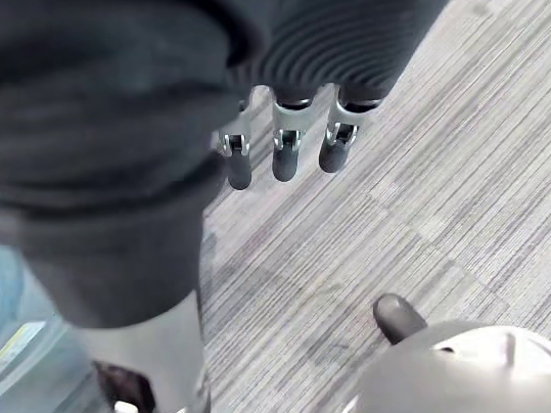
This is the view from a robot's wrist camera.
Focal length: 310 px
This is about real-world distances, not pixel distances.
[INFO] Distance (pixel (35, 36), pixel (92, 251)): 33 mm
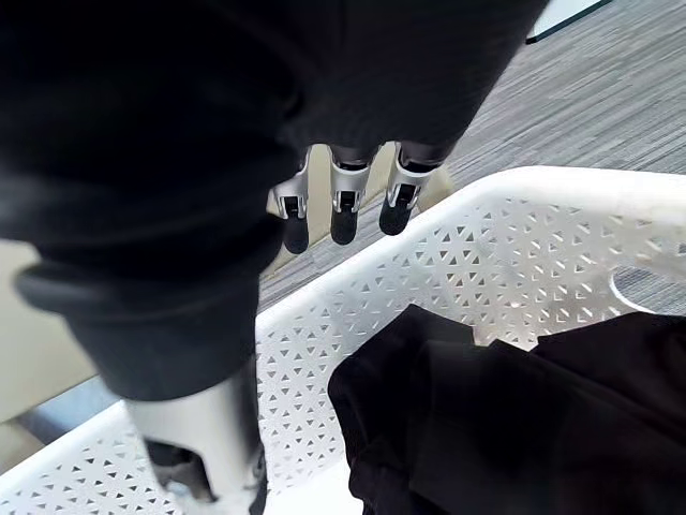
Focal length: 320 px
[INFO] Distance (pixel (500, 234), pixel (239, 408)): 167 mm
